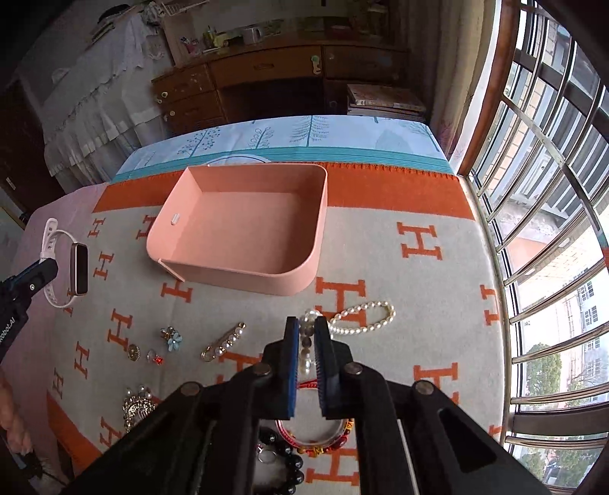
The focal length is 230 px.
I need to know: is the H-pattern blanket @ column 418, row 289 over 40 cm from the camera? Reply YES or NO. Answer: NO
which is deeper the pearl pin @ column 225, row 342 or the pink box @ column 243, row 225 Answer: the pink box
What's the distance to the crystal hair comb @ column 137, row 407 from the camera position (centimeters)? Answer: 16.4 cm
